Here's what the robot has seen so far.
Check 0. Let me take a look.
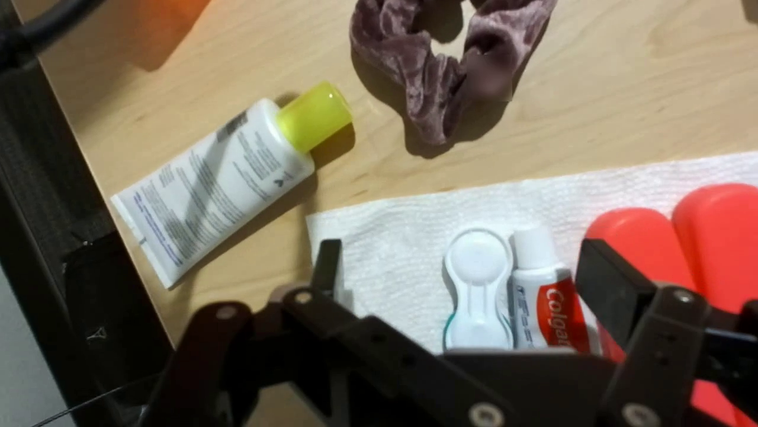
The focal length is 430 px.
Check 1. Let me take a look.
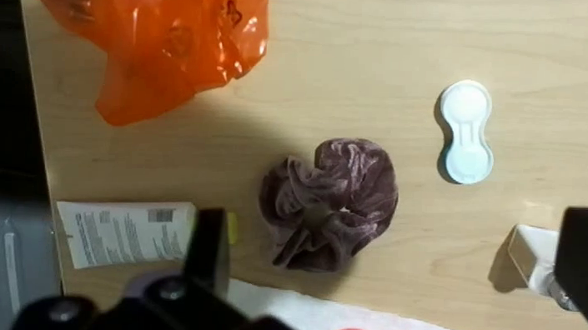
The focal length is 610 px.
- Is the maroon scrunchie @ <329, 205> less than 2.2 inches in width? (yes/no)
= no
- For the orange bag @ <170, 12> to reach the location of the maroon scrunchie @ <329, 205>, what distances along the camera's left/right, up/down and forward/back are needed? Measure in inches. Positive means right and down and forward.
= 3.7, 4.4, 1.2
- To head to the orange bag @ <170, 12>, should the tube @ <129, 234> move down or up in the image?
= up
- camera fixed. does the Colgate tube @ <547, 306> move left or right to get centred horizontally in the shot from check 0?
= left
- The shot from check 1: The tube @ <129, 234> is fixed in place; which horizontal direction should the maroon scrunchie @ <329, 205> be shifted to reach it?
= left
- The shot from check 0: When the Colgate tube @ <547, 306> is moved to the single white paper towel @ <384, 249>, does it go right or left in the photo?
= left
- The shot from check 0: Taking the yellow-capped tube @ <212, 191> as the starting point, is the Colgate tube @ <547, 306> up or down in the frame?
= down
